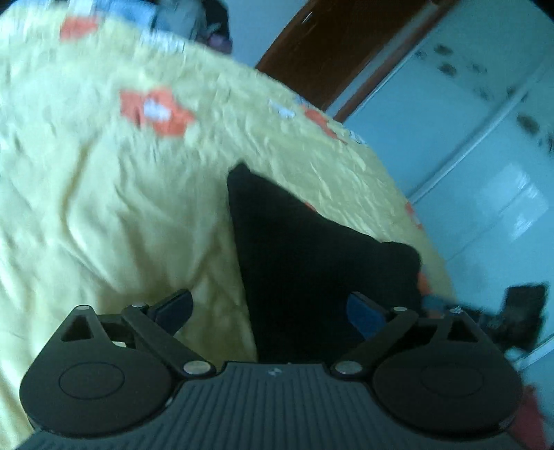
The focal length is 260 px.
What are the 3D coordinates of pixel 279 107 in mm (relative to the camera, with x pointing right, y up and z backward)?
(13, 242, -455)

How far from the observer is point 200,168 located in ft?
0.719

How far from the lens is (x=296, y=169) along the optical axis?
1.083 feet

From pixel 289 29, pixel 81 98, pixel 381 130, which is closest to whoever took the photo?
pixel 81 98

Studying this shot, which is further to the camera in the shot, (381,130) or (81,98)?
(381,130)

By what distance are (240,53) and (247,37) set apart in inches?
6.88

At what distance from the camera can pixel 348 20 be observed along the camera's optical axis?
1.693 meters

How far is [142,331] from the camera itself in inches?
2.89

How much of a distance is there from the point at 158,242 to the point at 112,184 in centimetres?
5.6

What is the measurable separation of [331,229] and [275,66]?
235.0 centimetres

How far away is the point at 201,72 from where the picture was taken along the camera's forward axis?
361 millimetres

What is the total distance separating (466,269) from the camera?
0.694 metres

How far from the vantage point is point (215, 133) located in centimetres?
26.8

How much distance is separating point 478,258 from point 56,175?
39.41 inches

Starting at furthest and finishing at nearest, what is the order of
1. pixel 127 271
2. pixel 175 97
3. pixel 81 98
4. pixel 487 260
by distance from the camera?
1. pixel 487 260
2. pixel 175 97
3. pixel 81 98
4. pixel 127 271

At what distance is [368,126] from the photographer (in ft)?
4.149

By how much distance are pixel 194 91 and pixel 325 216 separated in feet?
0.789

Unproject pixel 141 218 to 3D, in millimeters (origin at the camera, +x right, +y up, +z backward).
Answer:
(-85, 9, -152)

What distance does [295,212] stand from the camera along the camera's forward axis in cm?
23.6

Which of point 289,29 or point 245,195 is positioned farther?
point 289,29

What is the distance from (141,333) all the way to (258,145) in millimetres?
275

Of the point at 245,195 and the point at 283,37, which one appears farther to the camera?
the point at 283,37

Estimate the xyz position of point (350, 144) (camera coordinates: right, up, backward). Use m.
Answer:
(0.192, 0.221, -0.593)
